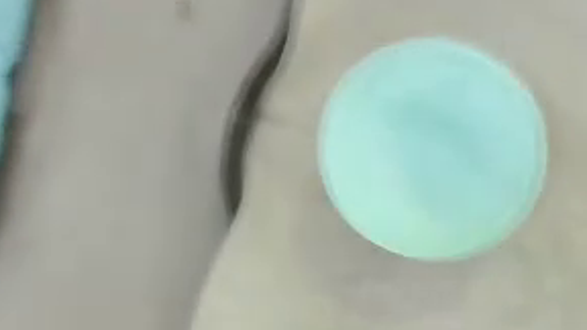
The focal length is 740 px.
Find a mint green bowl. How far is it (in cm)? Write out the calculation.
Position in the image: (431, 147)
Endpoints: (318, 149), (545, 149)
Size in pixels = 545 - 318 = 227 px
True size ≈ 11.6 cm
Distance = focal length × true size / size in pixels = 740 × 11.6 / 227 = 37.8 cm
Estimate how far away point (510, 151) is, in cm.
37.6
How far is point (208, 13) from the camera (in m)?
0.429
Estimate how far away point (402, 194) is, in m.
0.394
